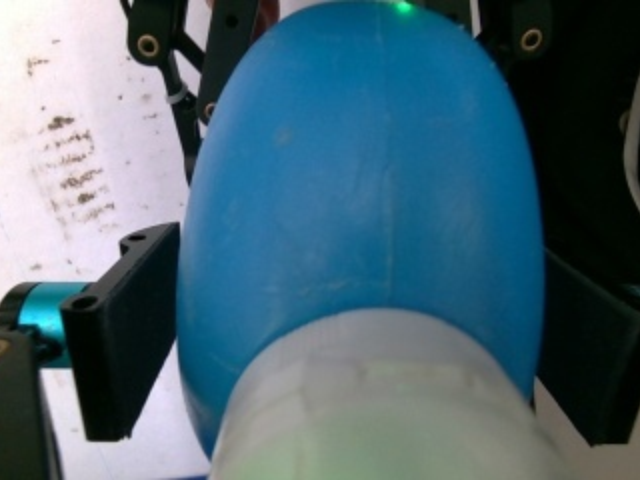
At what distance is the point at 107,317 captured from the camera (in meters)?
0.07

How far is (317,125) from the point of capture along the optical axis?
6.7 cm

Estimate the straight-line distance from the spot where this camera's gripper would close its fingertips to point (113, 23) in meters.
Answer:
0.21

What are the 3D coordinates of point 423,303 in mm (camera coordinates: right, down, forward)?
(15, 9, 64)

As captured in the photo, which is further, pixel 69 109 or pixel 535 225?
pixel 69 109

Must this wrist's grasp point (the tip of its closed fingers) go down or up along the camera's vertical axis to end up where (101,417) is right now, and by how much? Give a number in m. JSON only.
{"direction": "down", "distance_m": 0.024}

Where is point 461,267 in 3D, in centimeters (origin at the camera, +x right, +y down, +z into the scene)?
(2.1, 0.4, 6.6)

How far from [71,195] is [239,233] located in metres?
0.24

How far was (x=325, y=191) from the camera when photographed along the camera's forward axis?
0.07 metres

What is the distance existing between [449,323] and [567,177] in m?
0.33

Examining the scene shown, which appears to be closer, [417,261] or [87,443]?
[417,261]

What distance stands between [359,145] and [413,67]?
16mm

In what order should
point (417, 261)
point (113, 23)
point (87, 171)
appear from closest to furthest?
point (417, 261) < point (113, 23) < point (87, 171)

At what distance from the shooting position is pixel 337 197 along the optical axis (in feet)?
0.21

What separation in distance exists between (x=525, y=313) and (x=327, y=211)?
0.04 metres

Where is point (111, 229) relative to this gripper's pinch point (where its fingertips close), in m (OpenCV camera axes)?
(-0.134, -0.014, 0.149)

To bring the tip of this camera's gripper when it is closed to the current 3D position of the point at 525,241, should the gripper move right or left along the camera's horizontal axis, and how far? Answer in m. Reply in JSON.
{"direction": "right", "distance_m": 0.028}

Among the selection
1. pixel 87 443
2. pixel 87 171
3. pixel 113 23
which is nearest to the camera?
pixel 113 23

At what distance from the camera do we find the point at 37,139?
0.25 metres

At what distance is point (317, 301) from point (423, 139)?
0.03 m

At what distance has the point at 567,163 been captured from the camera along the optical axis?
0.34 metres

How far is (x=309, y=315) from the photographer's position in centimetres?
6.3

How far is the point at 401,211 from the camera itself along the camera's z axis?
0.07 meters

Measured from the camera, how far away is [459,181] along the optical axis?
0.219 ft

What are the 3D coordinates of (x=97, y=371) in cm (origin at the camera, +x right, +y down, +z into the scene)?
(-3.8, 2.2, 7.2)

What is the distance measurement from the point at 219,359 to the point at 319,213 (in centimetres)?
2.8

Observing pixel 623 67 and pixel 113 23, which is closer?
pixel 113 23
